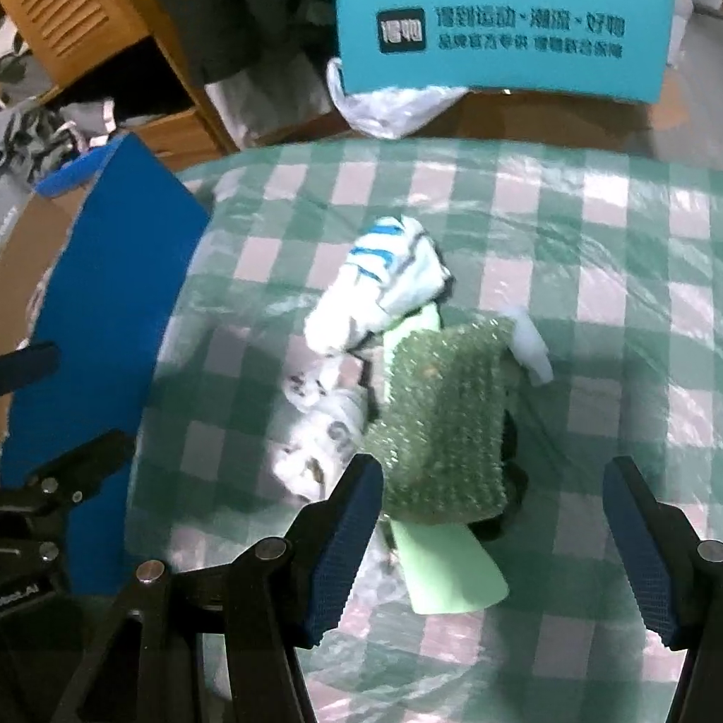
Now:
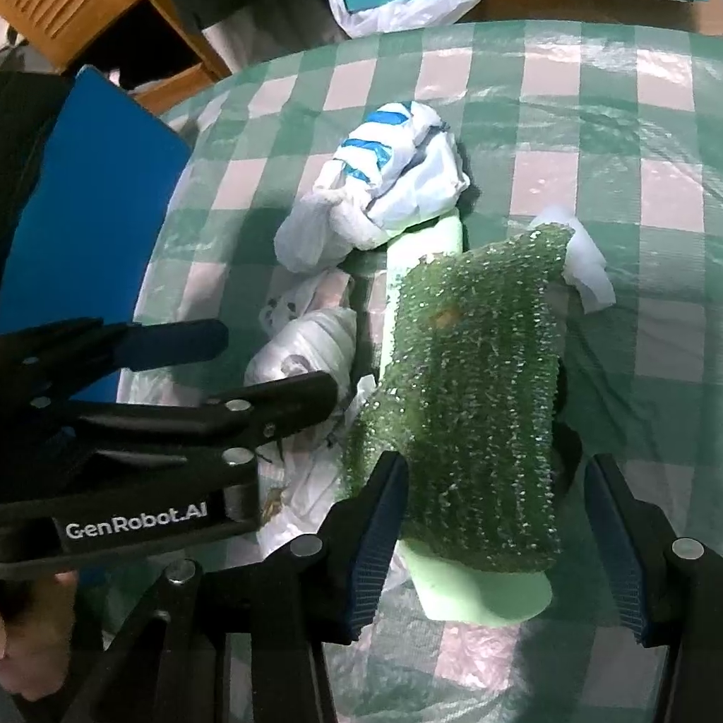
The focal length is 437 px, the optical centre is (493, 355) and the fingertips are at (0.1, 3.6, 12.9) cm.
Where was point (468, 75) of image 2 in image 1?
[451, 189]
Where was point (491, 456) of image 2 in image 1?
[458, 483]
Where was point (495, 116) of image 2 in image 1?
[471, 226]
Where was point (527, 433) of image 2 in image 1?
[485, 468]
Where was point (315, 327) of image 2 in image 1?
[348, 401]
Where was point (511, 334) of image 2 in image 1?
[473, 392]
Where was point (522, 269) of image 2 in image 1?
[484, 346]
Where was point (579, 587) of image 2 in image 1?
[529, 584]
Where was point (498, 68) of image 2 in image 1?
[475, 184]
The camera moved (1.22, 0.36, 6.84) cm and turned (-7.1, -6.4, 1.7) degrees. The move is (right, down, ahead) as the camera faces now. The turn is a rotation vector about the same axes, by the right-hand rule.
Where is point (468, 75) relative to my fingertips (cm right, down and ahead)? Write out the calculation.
In image 1: (451, 189)
Lens distortion: too large to triangulate
Depth by eye ~ 20.3 cm
Right of the camera ~ -1.4 cm
Down from the camera ~ -15.3 cm
From the fingertips = (right, down, depth) - fingertips = (-1.4, -15.3, 20.3) - (0.1, 3.6, 12.9) = (-1.5, -18.9, 7.4) cm
Between the fingers? no
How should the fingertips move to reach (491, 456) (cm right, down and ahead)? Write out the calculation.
In image 1: (458, 483)
Lens distortion: too large to triangulate
Depth by eye ~ 11.4 cm
Right of the camera = (x - centre x) * depth / focal length = (491 - 493) * 11.4 / 437 = -0.1 cm
Down from the camera = (y - centre y) * depth / focal length = (456 - 355) * 11.4 / 437 = 2.6 cm
From the fingertips = (right, down, depth) - fingertips = (-0.1, 2.6, 11.4) - (0.1, 3.6, 12.9) = (-0.2, -1.0, -1.5) cm
Between the fingers? maybe
